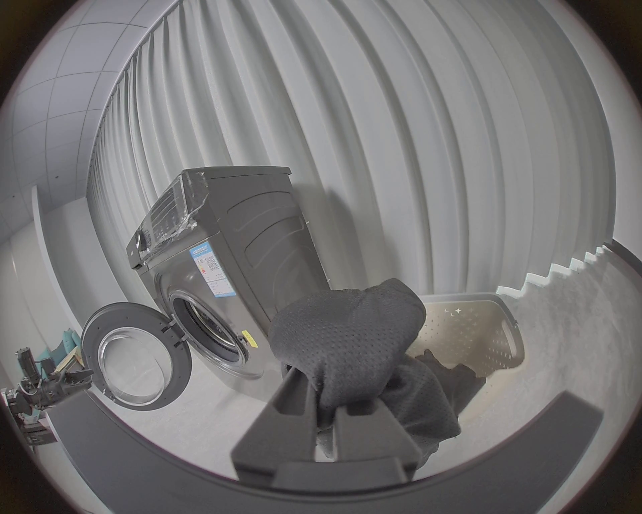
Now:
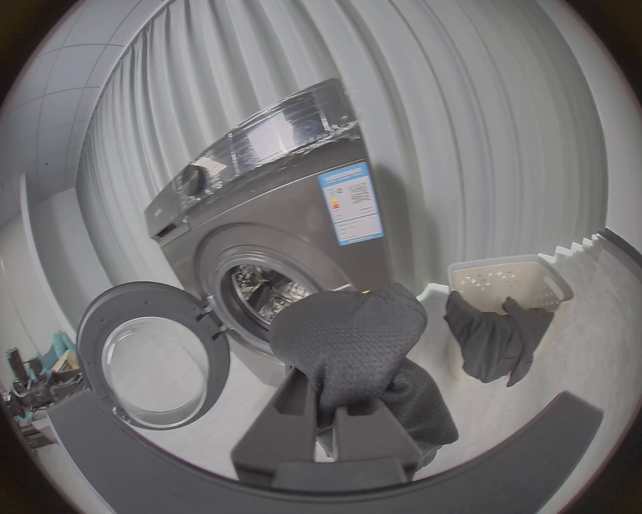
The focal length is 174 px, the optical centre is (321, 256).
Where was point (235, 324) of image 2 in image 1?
[191, 336]
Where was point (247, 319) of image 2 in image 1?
[201, 332]
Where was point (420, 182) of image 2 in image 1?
[375, 205]
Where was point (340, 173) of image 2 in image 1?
[198, 250]
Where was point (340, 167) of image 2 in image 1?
[197, 246]
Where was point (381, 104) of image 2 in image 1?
[324, 130]
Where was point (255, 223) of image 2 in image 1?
[174, 274]
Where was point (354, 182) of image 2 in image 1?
[206, 257]
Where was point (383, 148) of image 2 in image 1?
[330, 174]
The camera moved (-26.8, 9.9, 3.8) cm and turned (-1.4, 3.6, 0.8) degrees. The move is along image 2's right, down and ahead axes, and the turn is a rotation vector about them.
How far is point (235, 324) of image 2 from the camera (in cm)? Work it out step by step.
In image 1: (191, 336)
Lens distortion: too large to triangulate
Estimated depth ≈ 46.7 cm
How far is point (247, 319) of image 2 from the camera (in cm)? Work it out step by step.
In image 1: (201, 332)
Lens distortion: too large to triangulate
Estimated depth ≈ 50.7 cm
